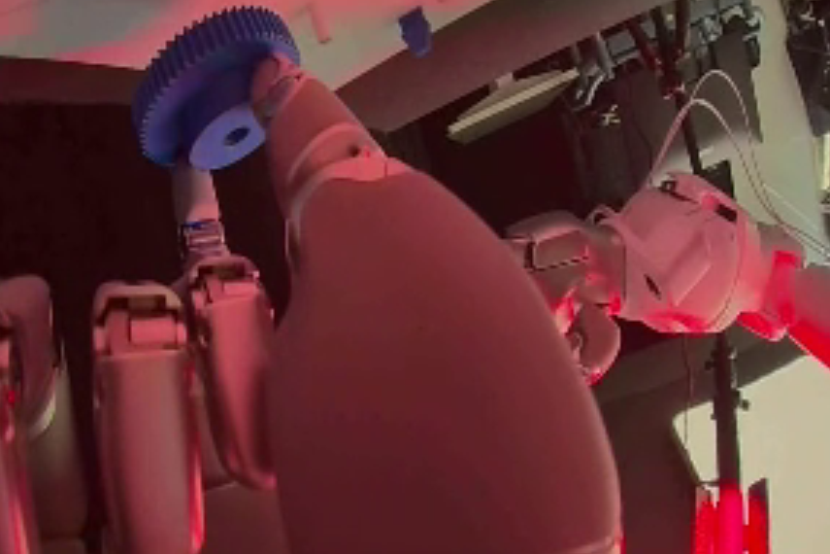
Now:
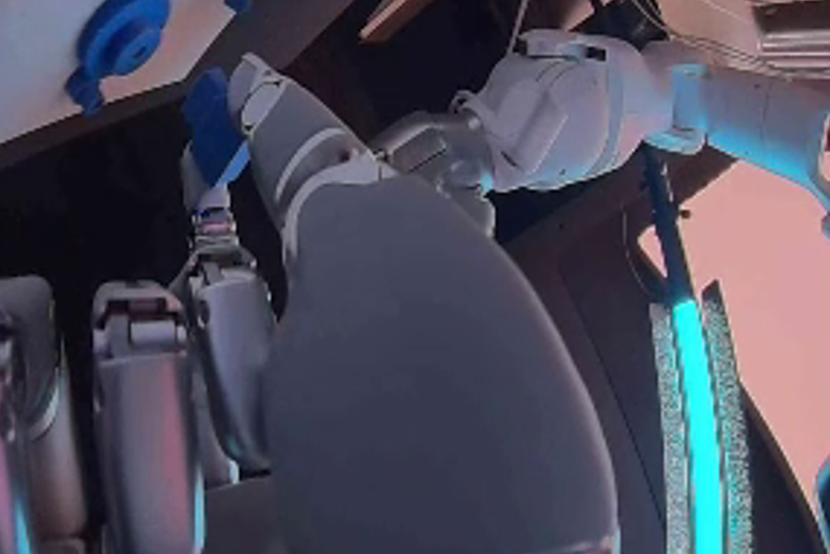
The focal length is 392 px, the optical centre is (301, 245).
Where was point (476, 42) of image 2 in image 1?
[553, 173]
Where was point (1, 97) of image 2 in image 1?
[178, 12]
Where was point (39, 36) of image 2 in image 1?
out of view
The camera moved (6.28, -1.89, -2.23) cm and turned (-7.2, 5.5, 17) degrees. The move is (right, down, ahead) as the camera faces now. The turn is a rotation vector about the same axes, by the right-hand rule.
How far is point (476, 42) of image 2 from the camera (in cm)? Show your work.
In image 1: (553, 173)
Lens distortion: too large to triangulate
Depth by eye ≈ 231.0 cm
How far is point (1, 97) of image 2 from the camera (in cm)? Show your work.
In image 1: (178, 12)
Lens distortion: too large to triangulate
Depth by eye ≈ 16.5 cm
